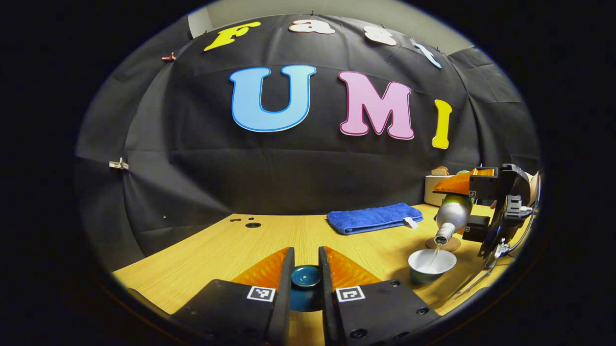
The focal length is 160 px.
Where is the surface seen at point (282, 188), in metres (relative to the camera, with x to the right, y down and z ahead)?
(-0.097, 0.068, 0.588)

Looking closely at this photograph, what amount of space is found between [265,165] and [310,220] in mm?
286

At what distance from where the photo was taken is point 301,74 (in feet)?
1.60

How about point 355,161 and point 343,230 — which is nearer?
point 343,230

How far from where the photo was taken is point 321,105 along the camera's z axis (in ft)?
1.73

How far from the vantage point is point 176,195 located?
0.47 metres

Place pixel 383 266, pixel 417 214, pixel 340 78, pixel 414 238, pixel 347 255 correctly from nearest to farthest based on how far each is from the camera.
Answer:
1. pixel 383 266
2. pixel 347 255
3. pixel 414 238
4. pixel 417 214
5. pixel 340 78

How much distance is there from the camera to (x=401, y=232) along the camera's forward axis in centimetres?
36.5

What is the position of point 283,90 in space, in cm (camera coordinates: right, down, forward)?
(-9.0, -34.2, 49.5)

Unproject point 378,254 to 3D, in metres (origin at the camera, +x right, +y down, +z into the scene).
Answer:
(0.152, 0.196, 0.268)

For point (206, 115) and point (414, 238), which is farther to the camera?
point (206, 115)

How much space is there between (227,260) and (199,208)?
1.353ft

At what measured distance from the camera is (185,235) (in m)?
0.43

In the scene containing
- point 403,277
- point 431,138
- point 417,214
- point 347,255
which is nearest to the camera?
point 403,277

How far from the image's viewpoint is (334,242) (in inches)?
14.00

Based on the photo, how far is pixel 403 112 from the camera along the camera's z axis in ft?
1.82

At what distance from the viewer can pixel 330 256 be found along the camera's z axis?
113 millimetres

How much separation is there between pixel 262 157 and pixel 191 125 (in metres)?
0.34

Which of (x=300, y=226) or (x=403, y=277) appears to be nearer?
(x=403, y=277)

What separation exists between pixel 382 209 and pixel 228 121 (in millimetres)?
698

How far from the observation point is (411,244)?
10.92 inches

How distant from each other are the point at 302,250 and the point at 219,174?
0.44m

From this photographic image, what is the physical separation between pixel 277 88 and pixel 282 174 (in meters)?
0.37
